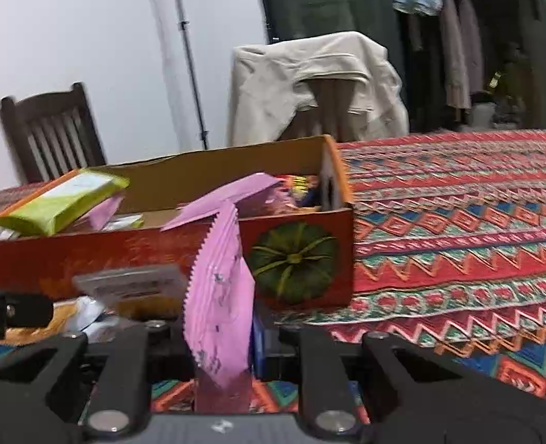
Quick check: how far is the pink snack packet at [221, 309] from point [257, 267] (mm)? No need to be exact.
136 millimeters.
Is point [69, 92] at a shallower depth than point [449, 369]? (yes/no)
No.
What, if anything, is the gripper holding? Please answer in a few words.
A pink packet.
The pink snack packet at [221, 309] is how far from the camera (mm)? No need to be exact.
101 millimeters.
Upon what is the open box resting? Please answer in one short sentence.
The open box is resting on a patterned tablecloth.
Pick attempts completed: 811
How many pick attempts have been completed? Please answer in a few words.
811 pick attempts
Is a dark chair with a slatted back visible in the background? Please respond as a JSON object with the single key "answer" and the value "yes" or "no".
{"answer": "yes"}
